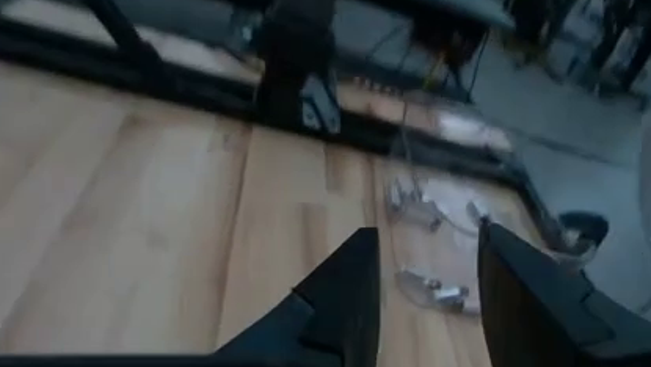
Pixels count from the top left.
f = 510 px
- Of the spot at x=372, y=167 and the spot at x=210, y=295, which sits deeper in the scene?
- The spot at x=372, y=167 sits farther back.
- I need to know: is the spot at x=488, y=148 nearer the camera than the spot at x=265, y=284 is?
- No.
- i need the depth for the spot at x=43, y=69
- The camera is 59.6 cm from the spot at x=43, y=69.
- How much distance separates the camera from the spot at x=308, y=47?
- Its depth is about 58.3 cm.
- How far back from the lens is the spot at x=447, y=270?
- Looks like 53.8 cm.
